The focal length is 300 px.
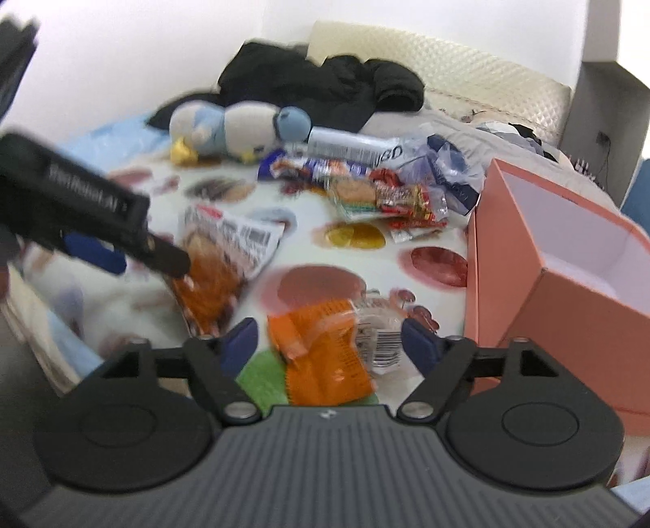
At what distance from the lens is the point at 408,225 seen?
386 millimetres

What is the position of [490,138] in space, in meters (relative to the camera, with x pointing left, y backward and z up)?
(-0.522, -0.824, 0.366)

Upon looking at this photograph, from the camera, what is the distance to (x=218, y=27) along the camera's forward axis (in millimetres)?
1447

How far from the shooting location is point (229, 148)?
499 mm

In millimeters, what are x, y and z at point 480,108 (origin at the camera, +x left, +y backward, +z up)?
(-953, -1575, 904)

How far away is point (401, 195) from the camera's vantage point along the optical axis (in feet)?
1.329

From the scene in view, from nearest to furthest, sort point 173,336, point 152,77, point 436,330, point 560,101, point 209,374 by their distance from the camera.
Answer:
point 209,374 → point 173,336 → point 436,330 → point 152,77 → point 560,101

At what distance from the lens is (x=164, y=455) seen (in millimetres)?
39

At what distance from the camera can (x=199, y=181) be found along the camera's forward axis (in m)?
0.440

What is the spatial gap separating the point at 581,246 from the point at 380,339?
435mm

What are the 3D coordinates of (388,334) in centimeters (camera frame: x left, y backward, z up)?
(-3.7, -18.2, -5.2)

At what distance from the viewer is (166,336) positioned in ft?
0.642

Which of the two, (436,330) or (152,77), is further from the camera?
(152,77)

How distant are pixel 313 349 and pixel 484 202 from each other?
306 millimetres

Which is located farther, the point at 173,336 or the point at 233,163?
the point at 233,163

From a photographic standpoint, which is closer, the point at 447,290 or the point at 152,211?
the point at 447,290

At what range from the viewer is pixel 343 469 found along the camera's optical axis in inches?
1.61

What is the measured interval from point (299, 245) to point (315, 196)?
135mm

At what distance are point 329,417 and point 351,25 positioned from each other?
2.173m

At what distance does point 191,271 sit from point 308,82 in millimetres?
635

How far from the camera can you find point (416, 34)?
149.3 centimetres

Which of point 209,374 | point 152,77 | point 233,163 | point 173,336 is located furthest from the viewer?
point 152,77

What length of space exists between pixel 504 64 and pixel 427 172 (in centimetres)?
170.8
